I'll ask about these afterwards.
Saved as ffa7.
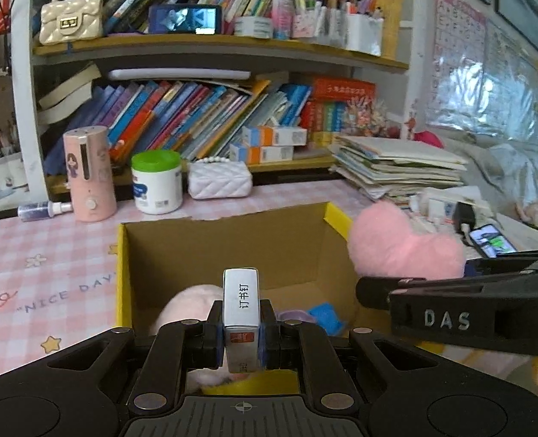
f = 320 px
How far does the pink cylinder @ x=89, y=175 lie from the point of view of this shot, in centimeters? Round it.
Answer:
It's 48 centimetres away.
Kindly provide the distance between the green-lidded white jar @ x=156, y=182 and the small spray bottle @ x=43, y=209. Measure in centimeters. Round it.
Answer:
Straight line: 24 centimetres.
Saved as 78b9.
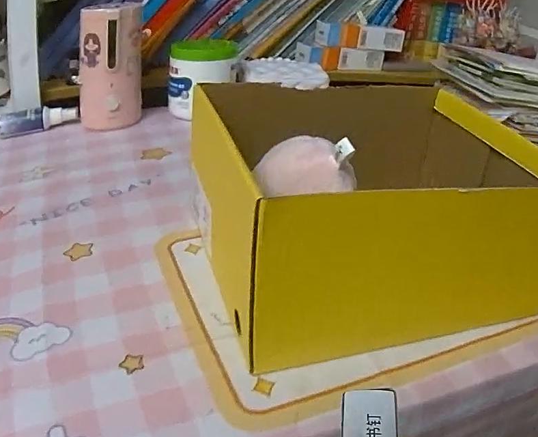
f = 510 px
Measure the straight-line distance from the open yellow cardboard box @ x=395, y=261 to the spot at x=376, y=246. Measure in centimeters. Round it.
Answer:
Close to 2 centimetres.
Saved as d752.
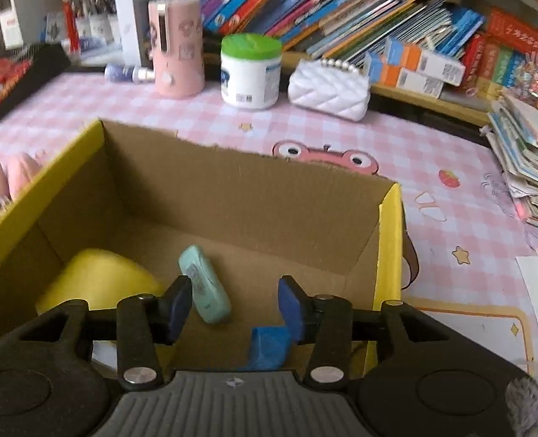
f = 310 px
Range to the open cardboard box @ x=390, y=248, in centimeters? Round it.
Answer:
About 17 centimetres.
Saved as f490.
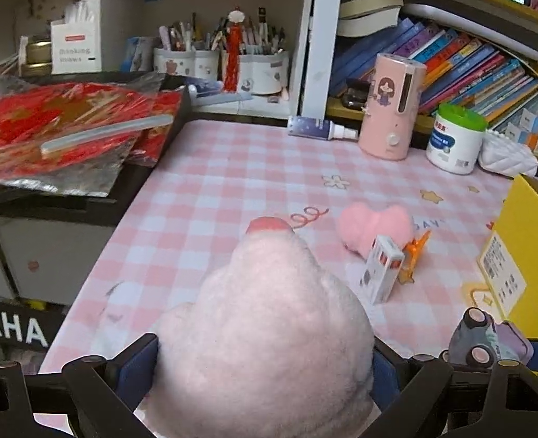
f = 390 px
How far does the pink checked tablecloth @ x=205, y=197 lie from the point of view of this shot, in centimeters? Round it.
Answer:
It's about 46 centimetres away.
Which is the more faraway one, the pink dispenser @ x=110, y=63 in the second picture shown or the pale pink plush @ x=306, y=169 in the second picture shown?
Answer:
It's the pink dispenser.
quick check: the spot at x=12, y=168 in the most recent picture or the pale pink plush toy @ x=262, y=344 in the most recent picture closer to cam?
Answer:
I'd say the pale pink plush toy @ x=262, y=344 in the most recent picture.
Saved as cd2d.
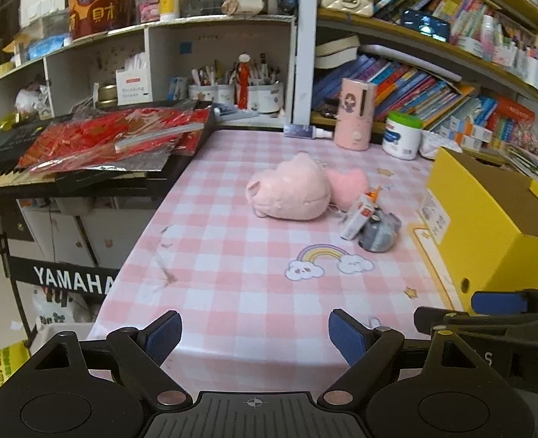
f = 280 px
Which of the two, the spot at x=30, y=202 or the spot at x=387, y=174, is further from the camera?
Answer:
The spot at x=30, y=202.
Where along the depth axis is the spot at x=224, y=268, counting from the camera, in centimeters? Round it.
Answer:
About 30 centimetres.
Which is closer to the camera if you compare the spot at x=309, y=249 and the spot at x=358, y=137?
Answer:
I'd say the spot at x=309, y=249.
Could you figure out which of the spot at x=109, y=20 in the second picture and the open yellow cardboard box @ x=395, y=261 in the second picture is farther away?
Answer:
That's the spot at x=109, y=20 in the second picture.
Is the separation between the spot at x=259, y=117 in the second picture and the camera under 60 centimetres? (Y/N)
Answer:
Y
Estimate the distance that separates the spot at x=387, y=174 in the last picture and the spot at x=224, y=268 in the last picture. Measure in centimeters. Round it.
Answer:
Best guess: 41 centimetres.
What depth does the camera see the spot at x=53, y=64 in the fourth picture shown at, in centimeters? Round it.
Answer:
Close to 71 centimetres.
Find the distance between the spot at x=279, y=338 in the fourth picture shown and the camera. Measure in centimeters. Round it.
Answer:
Roughly 11 centimetres.
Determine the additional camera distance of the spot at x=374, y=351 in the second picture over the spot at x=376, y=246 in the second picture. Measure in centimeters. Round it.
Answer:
Looks like 5 centimetres.
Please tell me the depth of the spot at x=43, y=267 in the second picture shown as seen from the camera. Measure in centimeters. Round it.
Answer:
I'd say 39 centimetres.
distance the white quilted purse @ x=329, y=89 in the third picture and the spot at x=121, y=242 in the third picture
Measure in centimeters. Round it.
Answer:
36 centimetres
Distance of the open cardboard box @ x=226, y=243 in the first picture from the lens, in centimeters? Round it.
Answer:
Maybe 35 centimetres.
